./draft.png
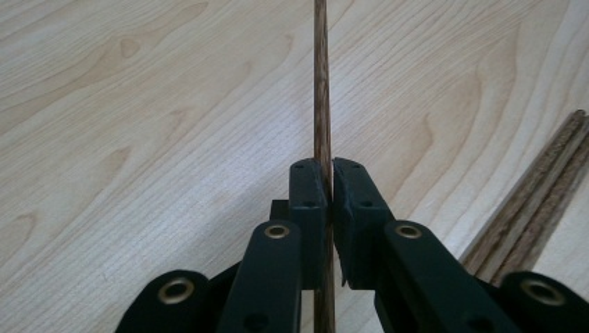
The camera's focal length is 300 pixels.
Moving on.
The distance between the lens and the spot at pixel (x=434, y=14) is 203 mm.
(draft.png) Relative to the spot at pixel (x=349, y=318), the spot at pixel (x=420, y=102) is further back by 47 mm.
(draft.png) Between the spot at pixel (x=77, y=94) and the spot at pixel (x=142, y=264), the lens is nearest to the spot at pixel (x=142, y=264).
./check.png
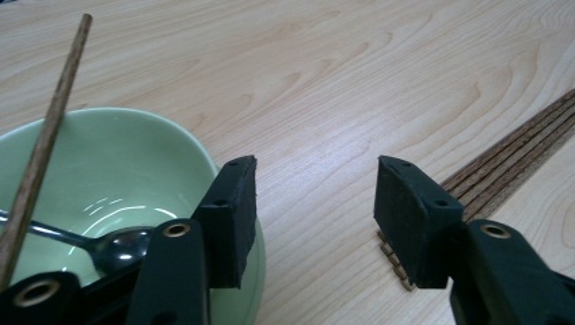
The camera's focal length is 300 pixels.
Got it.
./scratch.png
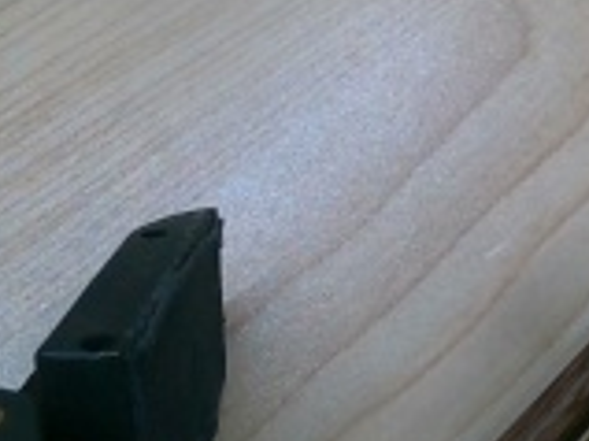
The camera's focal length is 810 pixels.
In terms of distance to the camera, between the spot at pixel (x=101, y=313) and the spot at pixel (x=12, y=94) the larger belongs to the spot at pixel (x=12, y=94).
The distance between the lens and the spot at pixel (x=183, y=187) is 119 mm.
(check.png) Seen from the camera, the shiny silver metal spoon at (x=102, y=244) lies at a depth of 141 mm.
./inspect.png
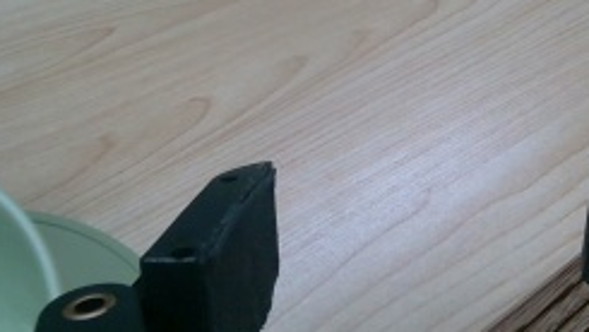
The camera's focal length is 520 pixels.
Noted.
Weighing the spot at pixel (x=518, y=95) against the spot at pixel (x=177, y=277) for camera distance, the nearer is the spot at pixel (x=177, y=277).
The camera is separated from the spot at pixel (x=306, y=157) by 218 mm.
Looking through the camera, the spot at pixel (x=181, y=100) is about 238 mm away.
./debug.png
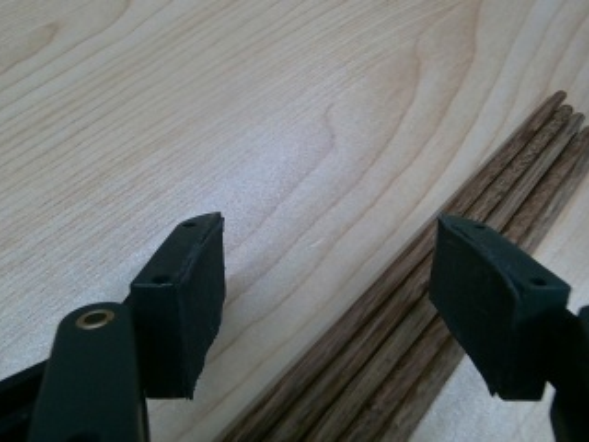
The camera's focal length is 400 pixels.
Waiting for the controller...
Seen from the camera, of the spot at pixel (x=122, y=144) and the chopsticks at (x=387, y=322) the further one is the spot at pixel (x=122, y=144).
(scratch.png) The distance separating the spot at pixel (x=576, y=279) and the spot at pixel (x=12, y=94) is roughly 88 mm.
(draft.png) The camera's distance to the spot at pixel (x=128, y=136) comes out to 158 mm.
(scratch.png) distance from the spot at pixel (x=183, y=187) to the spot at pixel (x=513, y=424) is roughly 57 mm
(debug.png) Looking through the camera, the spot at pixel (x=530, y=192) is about 135 mm away.
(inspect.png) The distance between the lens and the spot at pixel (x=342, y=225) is 200 mm.
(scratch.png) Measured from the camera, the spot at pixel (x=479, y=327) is 110 mm away.
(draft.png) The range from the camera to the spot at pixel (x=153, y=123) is 162 mm.
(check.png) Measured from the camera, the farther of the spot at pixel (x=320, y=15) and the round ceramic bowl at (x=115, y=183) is the spot at pixel (x=320, y=15).
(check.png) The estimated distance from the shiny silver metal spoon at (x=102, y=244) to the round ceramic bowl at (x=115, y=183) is 38 mm.
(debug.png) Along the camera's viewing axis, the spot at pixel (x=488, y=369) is 74 mm out.
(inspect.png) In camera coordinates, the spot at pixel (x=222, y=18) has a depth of 267 mm.
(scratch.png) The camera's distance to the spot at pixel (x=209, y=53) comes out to 129 mm.
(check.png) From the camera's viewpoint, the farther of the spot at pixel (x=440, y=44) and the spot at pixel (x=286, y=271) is the spot at pixel (x=440, y=44).
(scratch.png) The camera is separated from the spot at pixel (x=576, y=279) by 113 mm.
